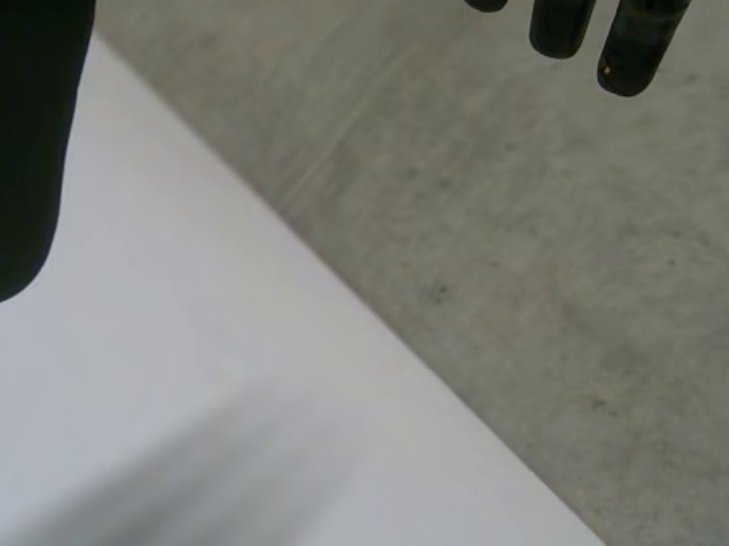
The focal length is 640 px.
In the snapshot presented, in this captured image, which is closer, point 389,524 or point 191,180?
point 389,524

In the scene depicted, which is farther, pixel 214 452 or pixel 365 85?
pixel 365 85

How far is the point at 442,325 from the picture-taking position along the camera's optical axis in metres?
0.721

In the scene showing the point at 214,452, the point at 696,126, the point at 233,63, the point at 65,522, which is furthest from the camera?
the point at 233,63

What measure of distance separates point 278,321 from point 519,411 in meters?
0.294

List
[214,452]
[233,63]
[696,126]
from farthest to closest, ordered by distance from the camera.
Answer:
1. [233,63]
2. [696,126]
3. [214,452]

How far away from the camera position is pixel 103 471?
0.354m

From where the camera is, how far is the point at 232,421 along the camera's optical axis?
448 mm

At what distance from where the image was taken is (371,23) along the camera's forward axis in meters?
0.694

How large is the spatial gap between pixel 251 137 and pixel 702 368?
0.559 metres

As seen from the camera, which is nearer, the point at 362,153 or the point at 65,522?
the point at 65,522

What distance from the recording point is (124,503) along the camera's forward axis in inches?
13.69

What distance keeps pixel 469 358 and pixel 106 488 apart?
1.473 feet

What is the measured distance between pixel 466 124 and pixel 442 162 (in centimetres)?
4.9

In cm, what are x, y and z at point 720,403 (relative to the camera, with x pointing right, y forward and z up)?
(34.9, 62.7, -12.8)

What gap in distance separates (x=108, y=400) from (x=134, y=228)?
0.663 feet

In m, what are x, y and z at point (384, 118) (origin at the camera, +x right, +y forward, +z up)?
(0.023, 0.707, 0.175)

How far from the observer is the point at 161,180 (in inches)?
25.45

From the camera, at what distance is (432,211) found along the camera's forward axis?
70.3cm

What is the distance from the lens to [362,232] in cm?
73.9

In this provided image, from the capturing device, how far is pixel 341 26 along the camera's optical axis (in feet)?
2.324

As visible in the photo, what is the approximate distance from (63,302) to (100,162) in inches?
8.27

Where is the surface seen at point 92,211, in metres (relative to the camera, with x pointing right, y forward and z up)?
(-0.231, 0.531, 0.053)
